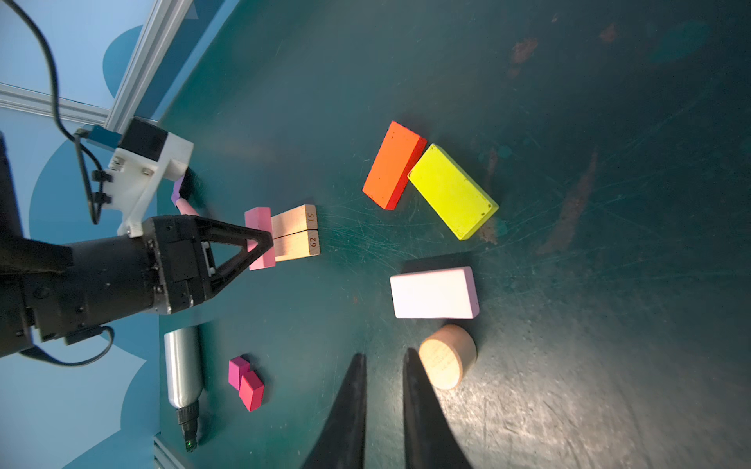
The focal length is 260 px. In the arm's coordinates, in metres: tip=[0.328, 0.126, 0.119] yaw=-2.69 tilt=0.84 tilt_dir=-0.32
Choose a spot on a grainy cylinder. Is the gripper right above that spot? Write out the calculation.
Grainy cylinder: at (447, 357)
Spot straight below the gripper: (466, 309)
Offset right in the image ~ -0.008 m
Offset up in the image ~ -0.025 m
Image right, in the arm's axes = (cos(yaw), sin(yaw)) = (cos(-2.69), sin(-2.69)) = (-0.900, -0.436)
Image up, in the arm's axes = (-sin(yaw), cos(yaw)) = (0.436, -0.900)
Move = offset right * image right + offset up * image up = -0.008 * (-0.900, -0.436) + (-0.025) * (0.436, -0.900) = (-0.004, 0.026) m
New position = tip + move = (0.328, 0.126) + (-0.004, 0.026) = (0.324, 0.152) m
Length of the move = sqrt((-0.004)**2 + 0.026**2) = 0.026 m
Lined up (within 0.02 m)? 0.026 >= 0.02, so no
